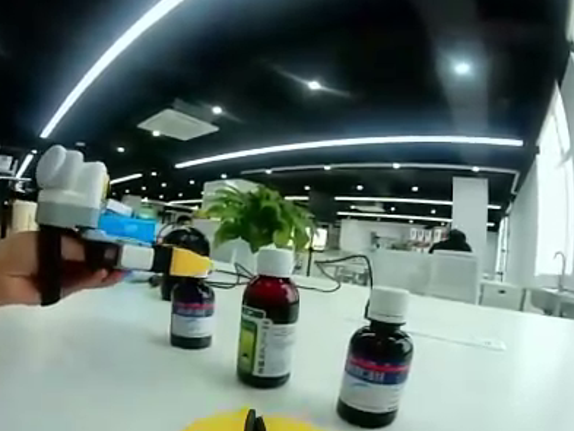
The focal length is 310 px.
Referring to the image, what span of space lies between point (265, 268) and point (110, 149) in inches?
239.31

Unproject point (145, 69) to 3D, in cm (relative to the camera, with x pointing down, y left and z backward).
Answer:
(-178.0, 159.3, -306.7)

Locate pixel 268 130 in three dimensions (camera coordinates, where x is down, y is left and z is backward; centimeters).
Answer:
(-124.6, 26.2, -440.8)

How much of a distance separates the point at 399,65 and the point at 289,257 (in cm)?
313.9

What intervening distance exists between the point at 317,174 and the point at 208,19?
11.339 ft

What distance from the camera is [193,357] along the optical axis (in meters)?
0.272

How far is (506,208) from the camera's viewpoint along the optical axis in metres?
5.056

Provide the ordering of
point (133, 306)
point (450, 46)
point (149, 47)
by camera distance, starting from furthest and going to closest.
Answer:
point (149, 47), point (450, 46), point (133, 306)

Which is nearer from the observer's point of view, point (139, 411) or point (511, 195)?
point (139, 411)

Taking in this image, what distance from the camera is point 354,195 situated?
18.032 ft

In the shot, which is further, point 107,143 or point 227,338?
point 107,143

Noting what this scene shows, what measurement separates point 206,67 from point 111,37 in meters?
1.128

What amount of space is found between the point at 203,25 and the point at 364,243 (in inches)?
164.29

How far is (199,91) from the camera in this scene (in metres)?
3.552

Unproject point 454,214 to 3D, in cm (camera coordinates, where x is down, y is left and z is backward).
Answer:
(-12.0, -290.8, -481.7)

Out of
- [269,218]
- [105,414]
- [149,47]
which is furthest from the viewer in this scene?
[149,47]

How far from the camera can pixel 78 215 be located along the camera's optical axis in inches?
9.06

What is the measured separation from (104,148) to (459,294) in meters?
6.012

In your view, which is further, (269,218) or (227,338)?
(269,218)

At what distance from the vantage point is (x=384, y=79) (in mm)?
2980

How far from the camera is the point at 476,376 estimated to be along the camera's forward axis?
0.878 ft

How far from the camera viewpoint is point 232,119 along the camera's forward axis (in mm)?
4150

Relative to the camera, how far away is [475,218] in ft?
15.203
